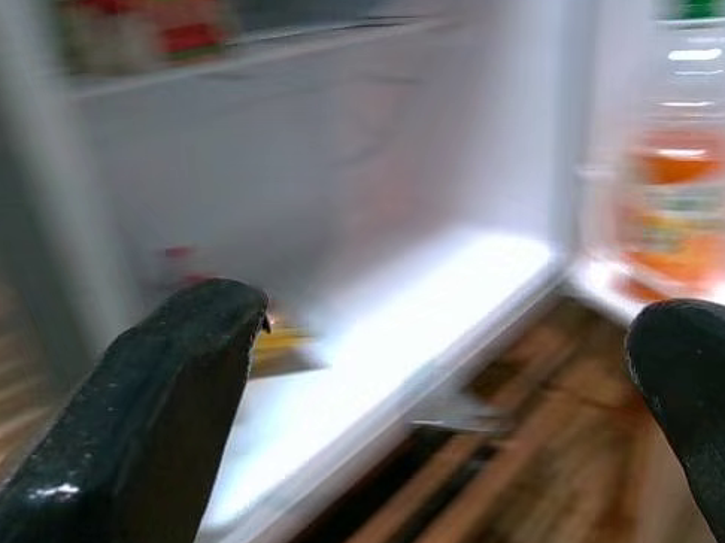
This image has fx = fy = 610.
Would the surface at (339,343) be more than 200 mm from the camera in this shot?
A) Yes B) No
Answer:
A)
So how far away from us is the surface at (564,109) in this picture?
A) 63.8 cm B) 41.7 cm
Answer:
B)
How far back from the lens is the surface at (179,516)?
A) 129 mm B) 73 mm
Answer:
B)
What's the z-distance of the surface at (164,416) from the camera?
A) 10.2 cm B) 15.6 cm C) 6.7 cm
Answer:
C)
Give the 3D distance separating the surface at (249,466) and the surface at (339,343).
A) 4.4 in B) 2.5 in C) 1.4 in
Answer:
A)
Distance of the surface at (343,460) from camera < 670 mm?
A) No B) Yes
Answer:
B)
